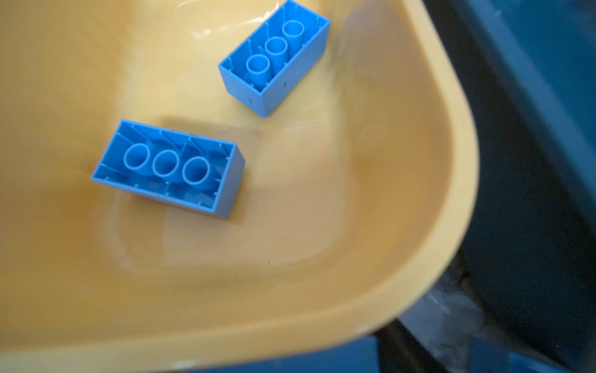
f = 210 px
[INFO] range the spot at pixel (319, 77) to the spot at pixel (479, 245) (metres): 0.117
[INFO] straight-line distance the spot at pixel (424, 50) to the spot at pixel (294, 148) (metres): 0.074
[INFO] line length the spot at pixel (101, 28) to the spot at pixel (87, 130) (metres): 0.069
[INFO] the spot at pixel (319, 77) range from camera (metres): 0.137
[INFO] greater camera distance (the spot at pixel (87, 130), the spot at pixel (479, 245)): spot at pixel (87, 130)
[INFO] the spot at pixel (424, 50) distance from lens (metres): 0.059
